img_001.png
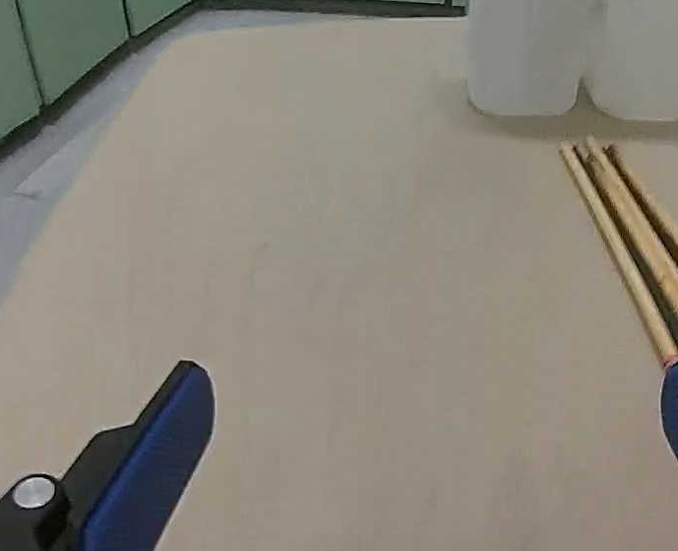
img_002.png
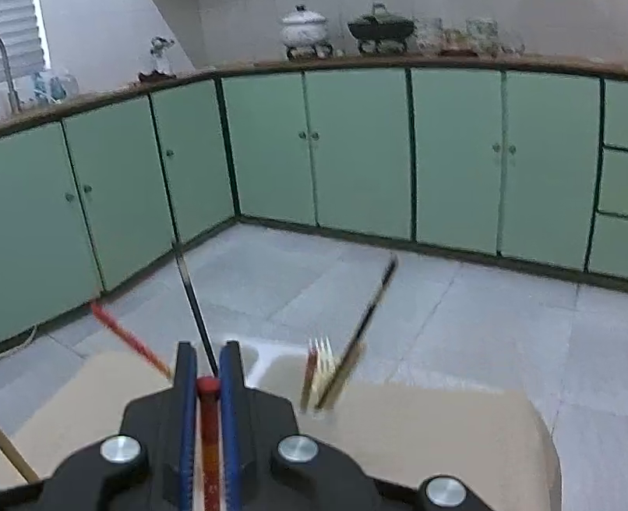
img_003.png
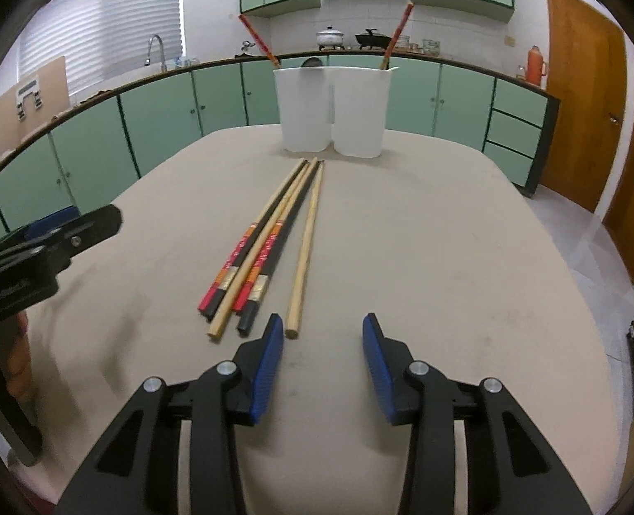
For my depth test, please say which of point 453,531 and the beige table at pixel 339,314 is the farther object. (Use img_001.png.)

the beige table at pixel 339,314

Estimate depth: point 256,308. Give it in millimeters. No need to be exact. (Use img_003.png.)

140 mm

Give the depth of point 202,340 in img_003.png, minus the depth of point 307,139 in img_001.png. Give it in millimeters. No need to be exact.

-194 mm

